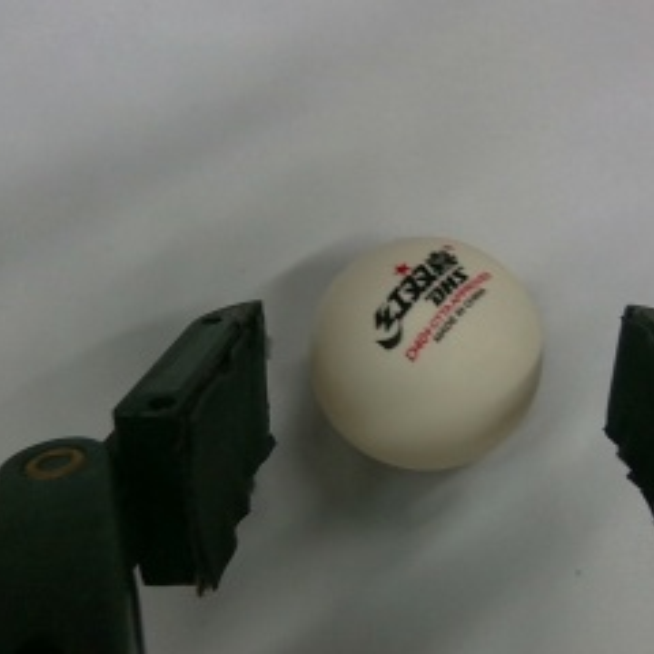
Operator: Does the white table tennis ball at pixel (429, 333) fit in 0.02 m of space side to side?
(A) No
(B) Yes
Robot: A
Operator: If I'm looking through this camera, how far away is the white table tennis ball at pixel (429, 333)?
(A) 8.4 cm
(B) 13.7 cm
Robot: A
